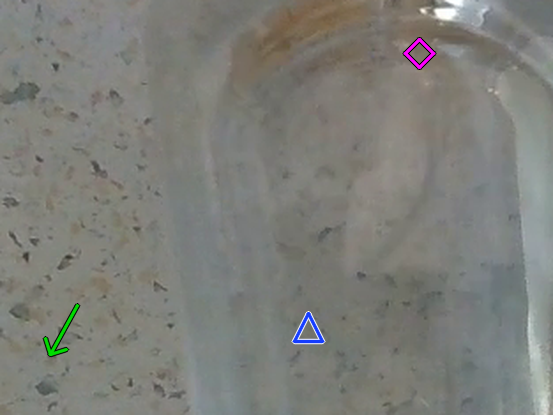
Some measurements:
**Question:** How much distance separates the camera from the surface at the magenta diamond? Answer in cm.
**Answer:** 13.1 cm

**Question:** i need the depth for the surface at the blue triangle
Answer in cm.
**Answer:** 14.3 cm

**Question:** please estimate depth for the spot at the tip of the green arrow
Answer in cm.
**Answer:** 14.3 cm

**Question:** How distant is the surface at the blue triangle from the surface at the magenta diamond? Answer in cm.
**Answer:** 5.9 cm

